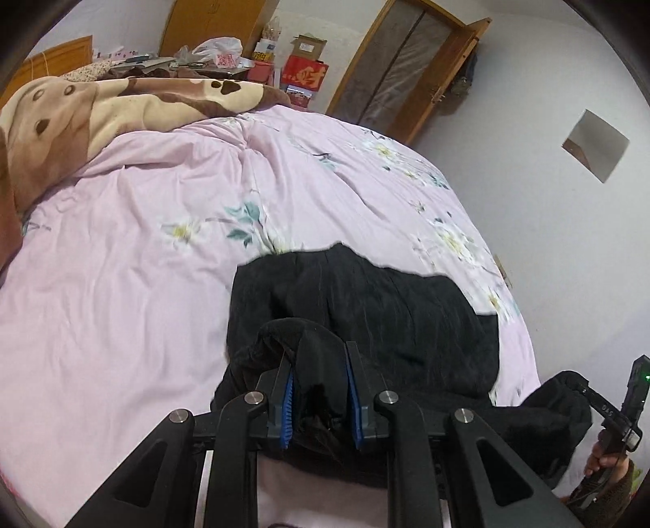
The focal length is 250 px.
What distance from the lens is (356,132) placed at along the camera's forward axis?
0.96m

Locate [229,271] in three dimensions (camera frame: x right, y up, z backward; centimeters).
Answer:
(-14.2, 2.0, -35.9)

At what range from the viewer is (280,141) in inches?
22.96

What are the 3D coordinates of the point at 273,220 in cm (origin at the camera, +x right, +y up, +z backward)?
(-9.6, 12.1, -46.0)

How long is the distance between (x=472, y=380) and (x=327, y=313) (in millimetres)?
255

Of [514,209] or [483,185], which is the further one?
[483,185]

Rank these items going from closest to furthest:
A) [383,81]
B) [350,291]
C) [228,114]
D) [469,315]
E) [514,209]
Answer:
[350,291] → [469,315] → [228,114] → [514,209] → [383,81]

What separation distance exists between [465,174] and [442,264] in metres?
1.53

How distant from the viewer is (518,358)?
1.528 ft

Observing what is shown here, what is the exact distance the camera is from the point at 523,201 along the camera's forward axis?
109.5 cm

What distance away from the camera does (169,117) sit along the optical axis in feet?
1.58

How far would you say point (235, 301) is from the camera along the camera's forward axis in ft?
1.01

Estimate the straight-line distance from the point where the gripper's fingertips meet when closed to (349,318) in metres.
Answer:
0.16

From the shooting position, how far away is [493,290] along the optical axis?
0.57 m

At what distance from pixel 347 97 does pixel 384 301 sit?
2887 mm

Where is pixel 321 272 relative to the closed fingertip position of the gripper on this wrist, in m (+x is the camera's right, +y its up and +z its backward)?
(-0.003, 0.050, -0.181)

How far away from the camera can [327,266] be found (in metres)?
0.32

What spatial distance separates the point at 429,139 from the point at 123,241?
2.65 m

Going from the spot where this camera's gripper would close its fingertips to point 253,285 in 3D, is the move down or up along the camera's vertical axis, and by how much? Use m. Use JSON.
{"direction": "up", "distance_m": 0.033}

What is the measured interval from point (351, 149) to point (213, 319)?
769 millimetres

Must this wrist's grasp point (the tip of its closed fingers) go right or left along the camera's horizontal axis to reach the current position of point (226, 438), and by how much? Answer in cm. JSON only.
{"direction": "left", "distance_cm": 2.6}

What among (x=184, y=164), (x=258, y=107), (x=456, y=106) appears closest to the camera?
(x=184, y=164)

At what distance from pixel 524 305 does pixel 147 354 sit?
61.30 inches

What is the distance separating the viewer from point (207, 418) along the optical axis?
66 mm

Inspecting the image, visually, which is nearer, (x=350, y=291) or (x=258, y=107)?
(x=350, y=291)

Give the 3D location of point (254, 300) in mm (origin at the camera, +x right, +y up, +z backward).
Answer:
(-87, -21, -306)

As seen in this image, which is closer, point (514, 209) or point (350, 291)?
point (350, 291)
